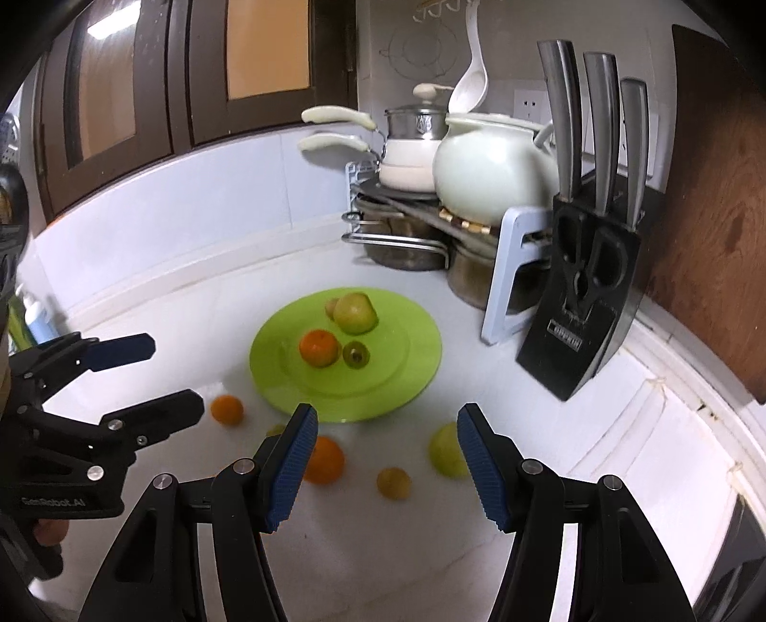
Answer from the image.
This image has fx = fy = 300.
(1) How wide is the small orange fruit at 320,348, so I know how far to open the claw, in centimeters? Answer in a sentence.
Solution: The real-world width of the small orange fruit at 320,348 is close to 4.2 centimeters.
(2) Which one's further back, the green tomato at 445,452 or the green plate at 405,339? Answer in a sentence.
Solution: Of the pair the green tomato at 445,452 and the green plate at 405,339, the one farther out is the green plate.
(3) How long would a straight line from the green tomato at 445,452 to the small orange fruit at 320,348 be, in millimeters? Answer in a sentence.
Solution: The small orange fruit at 320,348 lies at a distance from the green tomato at 445,452 of about 162 millimeters.
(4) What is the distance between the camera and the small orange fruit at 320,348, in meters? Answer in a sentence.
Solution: From the lens, the small orange fruit at 320,348 is about 0.298 meters away.
